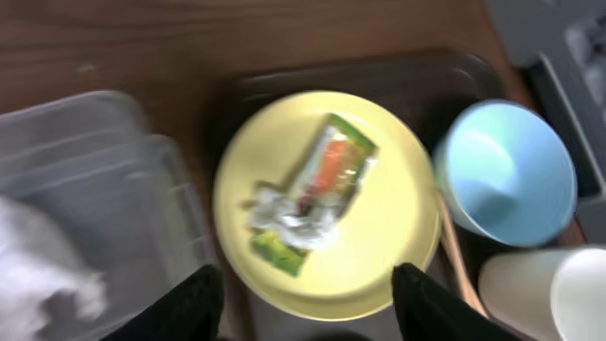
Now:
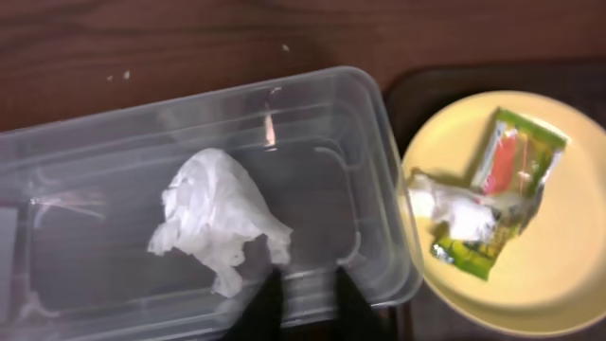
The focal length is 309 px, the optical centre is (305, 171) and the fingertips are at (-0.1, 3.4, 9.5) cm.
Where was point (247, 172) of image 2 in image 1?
[45, 216]
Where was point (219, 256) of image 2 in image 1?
[9, 325]
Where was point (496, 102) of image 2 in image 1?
[315, 104]
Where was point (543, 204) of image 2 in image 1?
[359, 200]
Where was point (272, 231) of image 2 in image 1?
[72, 281]
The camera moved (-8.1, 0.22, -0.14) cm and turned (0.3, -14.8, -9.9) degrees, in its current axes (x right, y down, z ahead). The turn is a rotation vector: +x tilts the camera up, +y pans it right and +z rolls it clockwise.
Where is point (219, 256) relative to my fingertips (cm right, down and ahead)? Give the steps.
Match in image 1: (9, 325)
Lens distortion: small
Corrected for the turn = (9, 325) rotated by (-0.3, 14.8, 9.9) degrees = (117, 261)
Parallax in x = 117 − 219 = -102 px
Pixels from centre = 117 − 305 = -188 px
Depth = (focal length × move right − pixels from centre × move ahead) / parallax = (309 × (-8.1) − (-188) × (-0.14)) / (-102) = (-2502.9 − 26.32) / (-102) = -2529.22 / (-102) = 24.8 cm
Right of the camera = (x − centre x) × depth / focal length = (219 − 305) × 24.8 / 309 = -6.9 cm
Down from the camera = (y − centre y) × depth / focal length = (256 − 171) × 24.8 / 309 = 6.8 cm
From the fingertips = (right, down, depth) − fingertips = (-6.9, 6.8, 24.8) − (-0.1, 3.4, 9.5) = (-6.8, 3.4, 15.3) cm
Is that point where the fingertips would close? no
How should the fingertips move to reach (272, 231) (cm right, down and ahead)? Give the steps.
Match in image 1: (72, 281)
Lens distortion: small
Corrected for the turn = (72, 281) rotated by (-0.3, 14.8, 9.9) degrees = (166, 237)
Parallax in x = 166 − 272 = -106 px
Pixels from centre = 166 − 305 = -139 px
Depth = (focal length × move right − pixels from centre × move ahead) / parallax = (309 × (-8.1) − (-139) × (-0.14)) / (-106) = (-2502.9 − 19.46) / (-106) = -2522.36 / (-106) = 23.8 cm
Right of the camera = (x − centre x) × depth / focal length = (272 − 305) × 23.8 / 309 = -2.5 cm
Down from the camera = (y − centre y) × depth / focal length = (231 − 171) × 23.8 / 309 = 4.6 cm
From the fingertips = (right, down, depth) − fingertips = (-2.5, 4.6, 23.8) − (-0.1, 3.4, 9.5) = (-2.4, 1.2, 14.3) cm
Is that point where the fingertips would close? no
